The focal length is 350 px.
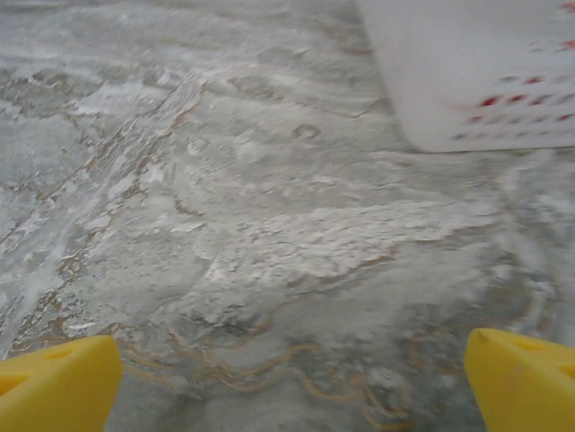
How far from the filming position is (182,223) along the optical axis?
16.6 cm

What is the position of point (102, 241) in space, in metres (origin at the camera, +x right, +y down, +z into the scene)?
(-0.085, 0.012, 0.160)

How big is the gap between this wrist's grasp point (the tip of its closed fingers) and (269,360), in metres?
0.043

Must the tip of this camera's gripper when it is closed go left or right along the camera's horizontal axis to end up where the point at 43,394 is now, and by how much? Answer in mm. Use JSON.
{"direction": "left", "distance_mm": 49}

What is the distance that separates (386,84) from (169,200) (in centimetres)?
13.5

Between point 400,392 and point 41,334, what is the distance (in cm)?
13.9

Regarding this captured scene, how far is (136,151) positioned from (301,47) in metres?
0.138

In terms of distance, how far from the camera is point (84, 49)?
0.812 feet

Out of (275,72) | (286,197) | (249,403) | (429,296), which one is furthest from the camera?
(275,72)

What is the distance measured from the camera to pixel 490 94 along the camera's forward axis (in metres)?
0.136

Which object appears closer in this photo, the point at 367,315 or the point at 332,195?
the point at 367,315

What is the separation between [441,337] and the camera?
0.136 metres

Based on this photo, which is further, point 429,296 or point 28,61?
point 28,61

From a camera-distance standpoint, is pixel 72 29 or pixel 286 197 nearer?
pixel 286 197

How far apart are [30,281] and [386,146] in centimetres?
18.4

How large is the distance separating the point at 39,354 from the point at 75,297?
0.072 m

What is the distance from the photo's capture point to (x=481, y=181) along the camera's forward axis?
0.591 feet

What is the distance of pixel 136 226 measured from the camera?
16.5cm

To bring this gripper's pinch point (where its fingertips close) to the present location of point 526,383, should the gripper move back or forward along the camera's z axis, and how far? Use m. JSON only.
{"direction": "back", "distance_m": 0.022}

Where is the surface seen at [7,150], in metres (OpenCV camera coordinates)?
(-0.155, -0.036, 0.192)

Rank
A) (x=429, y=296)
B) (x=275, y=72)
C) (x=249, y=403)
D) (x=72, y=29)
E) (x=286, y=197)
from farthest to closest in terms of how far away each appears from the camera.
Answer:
(x=72, y=29) > (x=275, y=72) > (x=286, y=197) > (x=429, y=296) > (x=249, y=403)

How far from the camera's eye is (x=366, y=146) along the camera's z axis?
0.636 feet

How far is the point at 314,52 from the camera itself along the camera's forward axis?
24.5 centimetres

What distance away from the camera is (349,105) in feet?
0.699

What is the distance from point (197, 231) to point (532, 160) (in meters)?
0.180

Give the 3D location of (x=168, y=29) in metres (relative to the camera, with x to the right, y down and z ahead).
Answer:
(-0.091, -0.141, 0.263)

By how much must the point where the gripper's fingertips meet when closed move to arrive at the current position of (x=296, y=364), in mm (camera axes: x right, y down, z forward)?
(2, 20, 37)
